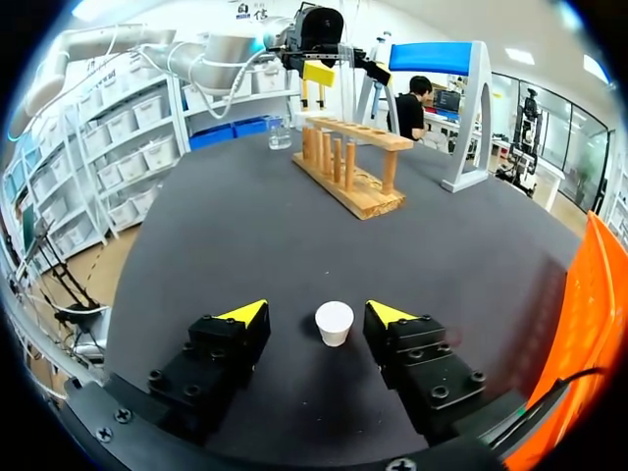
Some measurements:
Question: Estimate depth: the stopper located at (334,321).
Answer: around 0.106 m

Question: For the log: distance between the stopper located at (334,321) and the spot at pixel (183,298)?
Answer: around 0.136 m

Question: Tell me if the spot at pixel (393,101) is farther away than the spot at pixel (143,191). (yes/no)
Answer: no

